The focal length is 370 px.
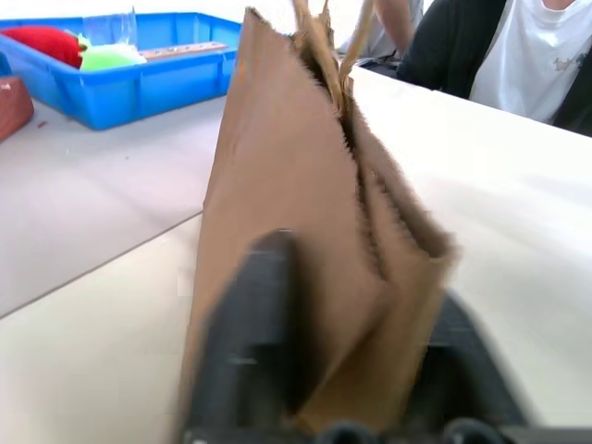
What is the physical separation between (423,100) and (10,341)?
65.3 centimetres

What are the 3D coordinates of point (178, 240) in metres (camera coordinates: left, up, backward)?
(0.083, -0.012, -0.258)

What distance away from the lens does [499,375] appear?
0.200 feet

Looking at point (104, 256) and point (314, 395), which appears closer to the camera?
point (314, 395)

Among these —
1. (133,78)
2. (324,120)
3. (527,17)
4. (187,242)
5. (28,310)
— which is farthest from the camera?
(527,17)

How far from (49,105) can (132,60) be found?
10.6 centimetres

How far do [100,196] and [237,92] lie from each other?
17.7 cm

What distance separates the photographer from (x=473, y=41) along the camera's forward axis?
2.656 feet

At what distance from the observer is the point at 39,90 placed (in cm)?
39.0

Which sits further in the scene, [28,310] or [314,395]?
[28,310]

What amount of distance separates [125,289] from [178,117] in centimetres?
28.6

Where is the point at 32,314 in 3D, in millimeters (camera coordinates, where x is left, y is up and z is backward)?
(145, -50, -199)

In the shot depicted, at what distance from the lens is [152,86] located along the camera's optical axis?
1.268 feet

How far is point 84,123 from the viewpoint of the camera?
1.233 feet

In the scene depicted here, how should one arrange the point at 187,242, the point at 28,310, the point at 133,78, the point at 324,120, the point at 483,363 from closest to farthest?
1. the point at 483,363
2. the point at 324,120
3. the point at 28,310
4. the point at 187,242
5. the point at 133,78

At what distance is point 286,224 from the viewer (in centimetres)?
9.4

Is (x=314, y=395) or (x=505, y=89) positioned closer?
(x=314, y=395)

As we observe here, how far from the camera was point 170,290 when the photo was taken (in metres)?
0.220

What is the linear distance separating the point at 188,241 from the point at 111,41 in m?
0.352

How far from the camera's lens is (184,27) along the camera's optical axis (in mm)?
610

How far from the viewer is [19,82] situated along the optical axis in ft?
1.126

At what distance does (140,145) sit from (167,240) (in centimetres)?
16.4

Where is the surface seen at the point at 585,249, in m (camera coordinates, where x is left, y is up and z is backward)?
(-0.246, -0.022, -0.305)
